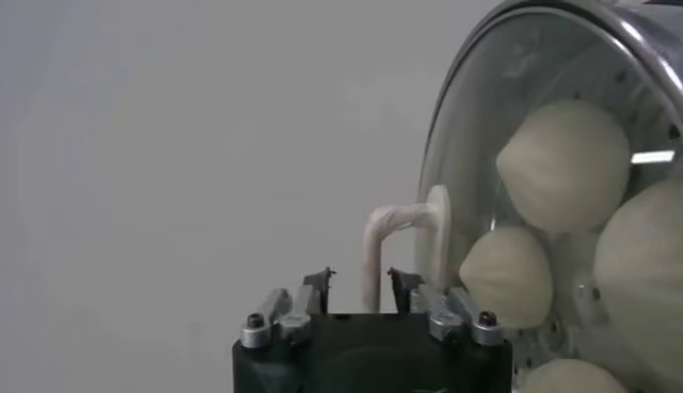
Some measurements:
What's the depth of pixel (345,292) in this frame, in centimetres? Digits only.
49.8
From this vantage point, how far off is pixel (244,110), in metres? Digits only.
0.485
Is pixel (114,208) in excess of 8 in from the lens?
yes
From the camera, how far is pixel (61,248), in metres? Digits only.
0.478
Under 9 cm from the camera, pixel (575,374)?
no
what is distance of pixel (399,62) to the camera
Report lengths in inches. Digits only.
19.2
